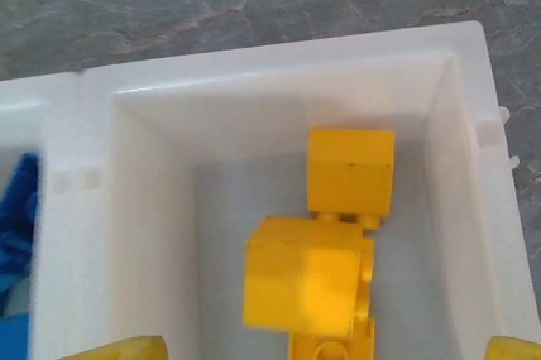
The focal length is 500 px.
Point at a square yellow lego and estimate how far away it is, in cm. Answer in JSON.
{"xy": [349, 173], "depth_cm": 18.3}
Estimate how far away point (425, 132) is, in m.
0.198
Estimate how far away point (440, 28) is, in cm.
14.2
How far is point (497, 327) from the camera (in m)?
0.124
